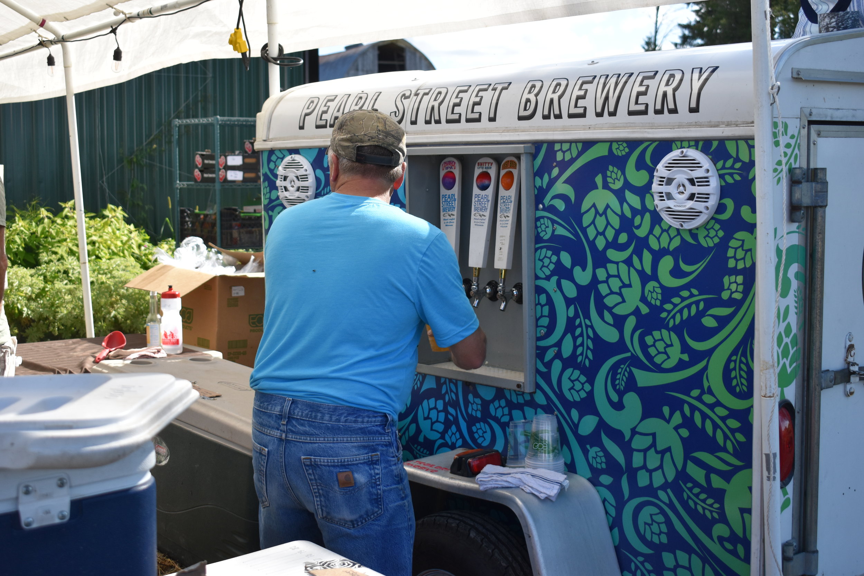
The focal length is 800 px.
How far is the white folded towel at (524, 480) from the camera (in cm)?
253.1
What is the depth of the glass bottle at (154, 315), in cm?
441.0
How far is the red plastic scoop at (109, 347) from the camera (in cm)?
456.6
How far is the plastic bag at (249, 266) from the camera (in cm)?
493.0
